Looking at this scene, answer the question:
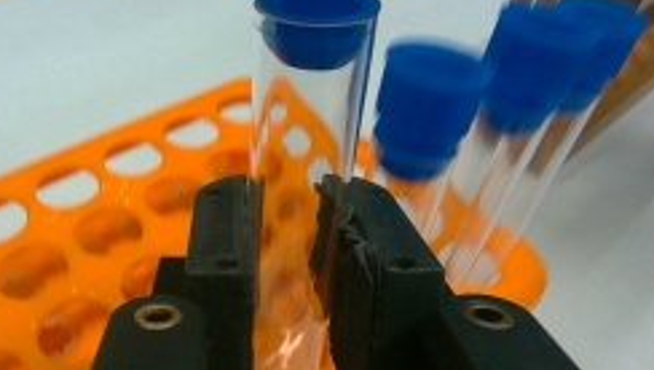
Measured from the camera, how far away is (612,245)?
0.817 feet

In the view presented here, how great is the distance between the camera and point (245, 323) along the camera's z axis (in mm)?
76

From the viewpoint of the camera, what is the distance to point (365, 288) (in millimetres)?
77

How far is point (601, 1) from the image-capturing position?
4.80 inches

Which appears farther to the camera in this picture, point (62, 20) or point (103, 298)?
point (62, 20)

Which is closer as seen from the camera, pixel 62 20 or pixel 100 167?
pixel 100 167

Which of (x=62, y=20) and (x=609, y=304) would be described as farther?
(x=62, y=20)

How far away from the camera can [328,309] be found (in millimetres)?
85

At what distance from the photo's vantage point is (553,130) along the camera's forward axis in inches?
5.00

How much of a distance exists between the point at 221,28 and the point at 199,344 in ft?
0.997

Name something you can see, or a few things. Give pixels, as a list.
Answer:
- clear blue-capped tube (312,138)

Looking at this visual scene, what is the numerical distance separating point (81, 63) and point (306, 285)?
26.3 cm

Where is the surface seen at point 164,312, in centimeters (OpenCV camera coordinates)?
(-2.0, 1.6, 7.0)

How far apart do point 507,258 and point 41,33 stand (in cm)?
28.0

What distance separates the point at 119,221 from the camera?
154 mm

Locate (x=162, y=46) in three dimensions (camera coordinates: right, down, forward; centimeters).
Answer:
(-9.3, -7.8, 31.8)

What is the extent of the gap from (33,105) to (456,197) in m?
0.221

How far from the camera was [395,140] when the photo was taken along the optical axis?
0.299 feet
